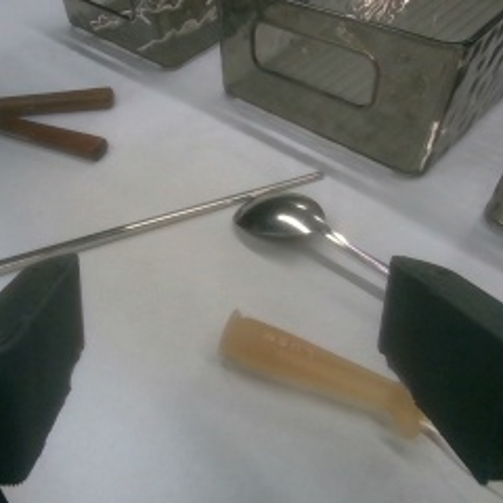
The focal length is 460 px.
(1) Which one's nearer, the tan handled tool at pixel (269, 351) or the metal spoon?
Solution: the tan handled tool
